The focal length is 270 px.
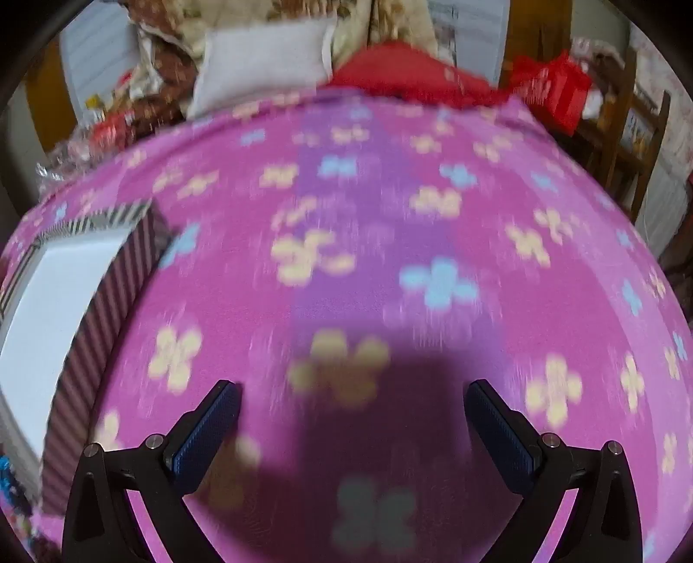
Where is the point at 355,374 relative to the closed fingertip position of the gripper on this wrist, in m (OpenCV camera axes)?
(0.002, -0.006, -0.009)

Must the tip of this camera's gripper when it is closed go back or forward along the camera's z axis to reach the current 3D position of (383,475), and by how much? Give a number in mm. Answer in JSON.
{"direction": "back", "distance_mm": 33}

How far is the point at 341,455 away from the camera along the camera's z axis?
101mm

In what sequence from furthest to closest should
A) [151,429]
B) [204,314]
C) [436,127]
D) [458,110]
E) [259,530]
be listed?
[458,110] → [436,127] → [204,314] → [151,429] → [259,530]

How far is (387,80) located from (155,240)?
49.3 centimetres

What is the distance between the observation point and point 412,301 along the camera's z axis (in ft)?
0.47

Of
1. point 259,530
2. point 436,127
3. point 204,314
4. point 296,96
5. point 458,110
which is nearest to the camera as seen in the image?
point 259,530

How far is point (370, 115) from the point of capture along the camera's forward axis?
12.30 inches

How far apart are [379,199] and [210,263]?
0.431ft

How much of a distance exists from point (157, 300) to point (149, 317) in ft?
0.04

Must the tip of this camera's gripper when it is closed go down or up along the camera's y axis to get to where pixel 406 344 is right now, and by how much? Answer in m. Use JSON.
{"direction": "up", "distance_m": 0.019}

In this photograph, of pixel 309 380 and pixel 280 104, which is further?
pixel 280 104

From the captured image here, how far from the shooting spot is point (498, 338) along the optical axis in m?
0.13

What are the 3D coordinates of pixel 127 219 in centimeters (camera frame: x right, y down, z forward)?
(-15.7, -6.3, 13.4)

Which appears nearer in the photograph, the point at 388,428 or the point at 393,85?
the point at 388,428

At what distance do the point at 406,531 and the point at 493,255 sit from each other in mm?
169

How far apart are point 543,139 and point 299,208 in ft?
1.66

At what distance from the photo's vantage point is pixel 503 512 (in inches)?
3.14

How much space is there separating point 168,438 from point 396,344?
0.348 feet

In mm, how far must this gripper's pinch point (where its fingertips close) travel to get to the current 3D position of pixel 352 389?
12

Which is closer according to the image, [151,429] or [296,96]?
[151,429]

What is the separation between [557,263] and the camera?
0.16m

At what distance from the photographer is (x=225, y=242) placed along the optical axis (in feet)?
0.56

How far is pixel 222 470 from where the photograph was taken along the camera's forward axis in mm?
95

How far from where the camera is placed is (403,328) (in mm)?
133

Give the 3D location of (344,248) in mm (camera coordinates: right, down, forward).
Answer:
(-2, -37, 163)

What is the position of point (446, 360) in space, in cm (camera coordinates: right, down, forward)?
(4.8, 2.6, 12.3)
